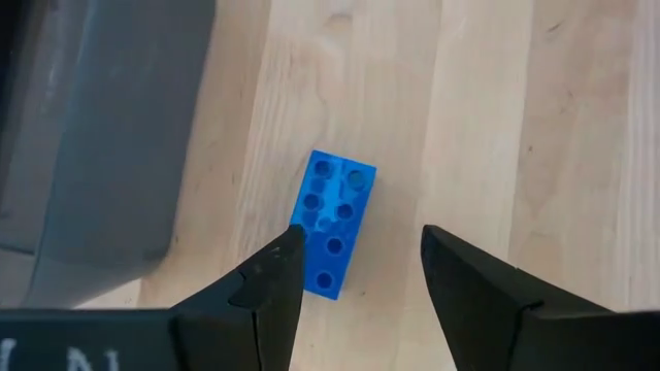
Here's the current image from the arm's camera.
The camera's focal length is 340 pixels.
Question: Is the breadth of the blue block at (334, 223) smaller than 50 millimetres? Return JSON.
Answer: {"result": true}

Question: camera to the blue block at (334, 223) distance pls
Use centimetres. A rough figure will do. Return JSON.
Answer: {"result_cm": 15}

